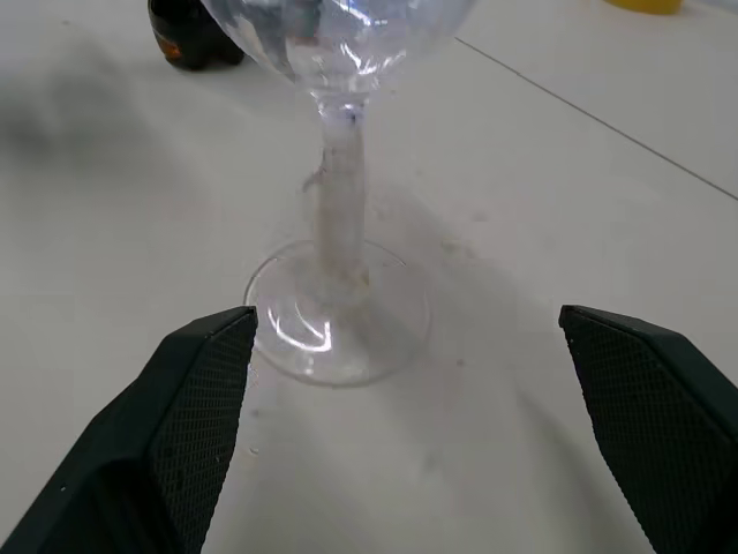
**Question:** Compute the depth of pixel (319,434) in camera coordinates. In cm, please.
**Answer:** 13.9cm

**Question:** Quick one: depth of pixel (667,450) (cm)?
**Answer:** 6.8cm

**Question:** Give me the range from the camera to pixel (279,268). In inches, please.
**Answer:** 7.3in

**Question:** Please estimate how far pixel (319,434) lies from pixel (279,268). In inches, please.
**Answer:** 2.8in

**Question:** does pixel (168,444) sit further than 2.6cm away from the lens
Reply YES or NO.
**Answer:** YES

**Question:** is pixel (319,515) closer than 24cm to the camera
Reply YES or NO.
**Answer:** YES

